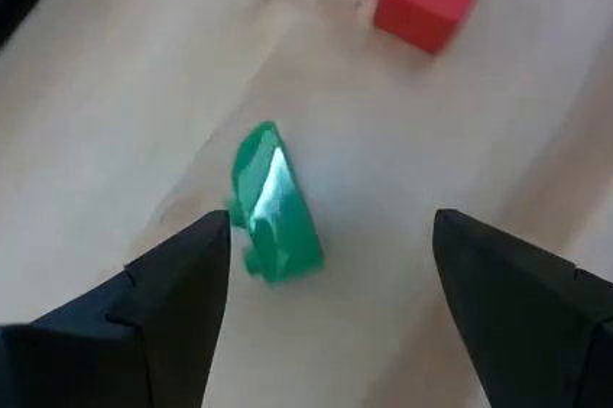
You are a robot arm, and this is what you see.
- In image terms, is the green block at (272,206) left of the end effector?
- Yes.
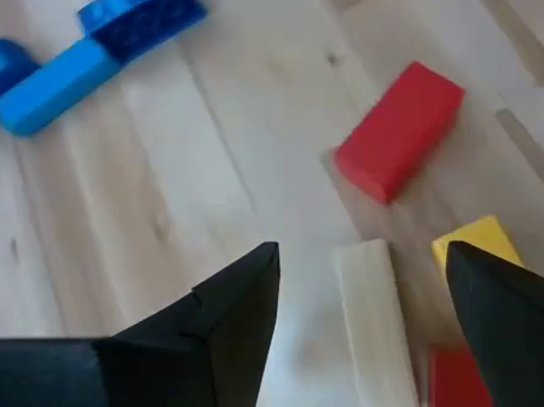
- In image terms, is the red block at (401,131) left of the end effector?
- No.
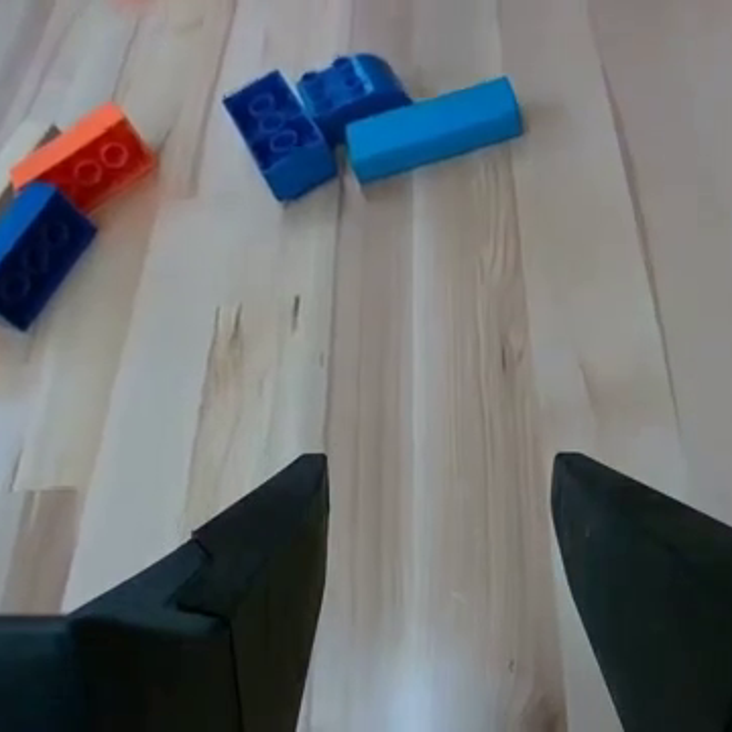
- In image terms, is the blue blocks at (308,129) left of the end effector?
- Yes.
